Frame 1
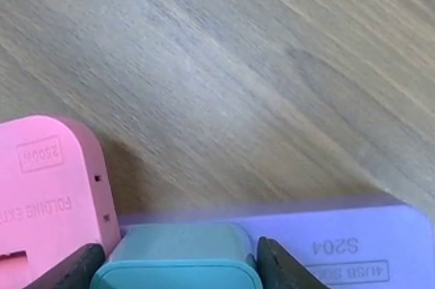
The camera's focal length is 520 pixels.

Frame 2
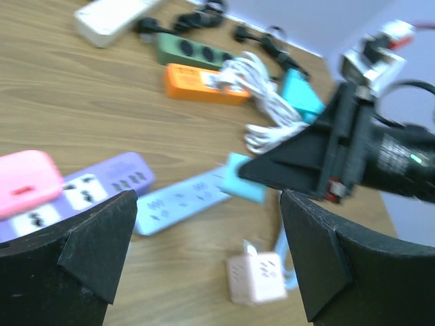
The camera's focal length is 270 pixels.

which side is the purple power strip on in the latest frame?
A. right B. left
B
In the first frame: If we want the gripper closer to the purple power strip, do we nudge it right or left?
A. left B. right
B
